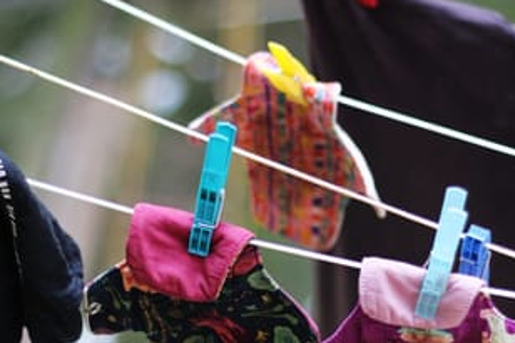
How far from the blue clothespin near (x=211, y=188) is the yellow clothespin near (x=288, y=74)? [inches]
Estimated: 6.8 in.

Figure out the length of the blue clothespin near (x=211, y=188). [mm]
86 mm end to end.

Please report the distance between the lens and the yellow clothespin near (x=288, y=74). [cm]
129.9 cm.

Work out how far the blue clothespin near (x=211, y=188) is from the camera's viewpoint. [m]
1.156 m.

